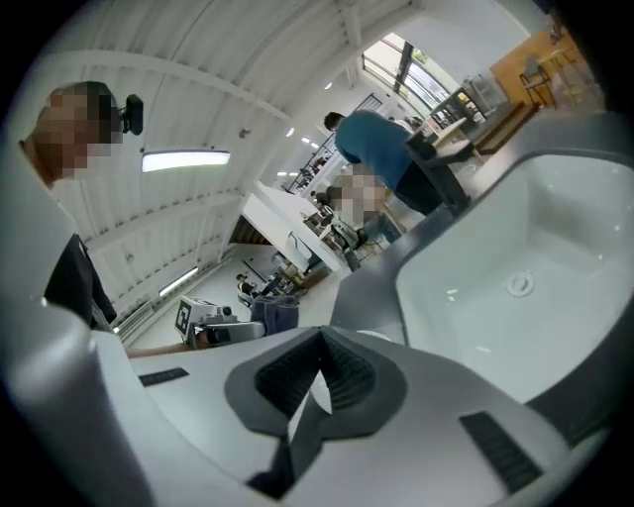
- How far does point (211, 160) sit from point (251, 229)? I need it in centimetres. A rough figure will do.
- 298 cm
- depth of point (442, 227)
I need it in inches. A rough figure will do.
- 11 in
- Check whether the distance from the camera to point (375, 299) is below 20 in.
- yes
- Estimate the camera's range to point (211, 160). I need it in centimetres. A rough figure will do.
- 155 cm
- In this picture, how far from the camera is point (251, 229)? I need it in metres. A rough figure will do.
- 4.41 m
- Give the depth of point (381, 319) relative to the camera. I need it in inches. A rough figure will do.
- 9 in
